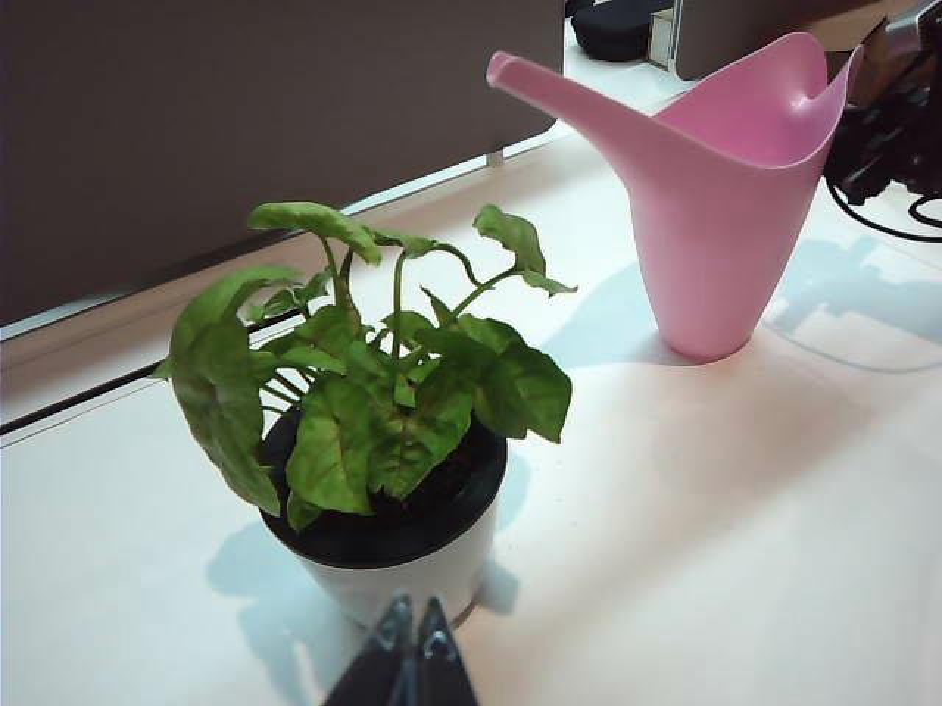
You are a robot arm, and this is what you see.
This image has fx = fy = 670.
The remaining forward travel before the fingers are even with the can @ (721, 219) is 0.35 m.
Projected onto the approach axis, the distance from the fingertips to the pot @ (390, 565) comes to 0.16 m.
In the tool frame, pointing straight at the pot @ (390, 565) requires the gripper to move down.
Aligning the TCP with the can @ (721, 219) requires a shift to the right.
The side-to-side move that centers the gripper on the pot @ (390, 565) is 0.03 m left.
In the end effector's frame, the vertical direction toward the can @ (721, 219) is down.
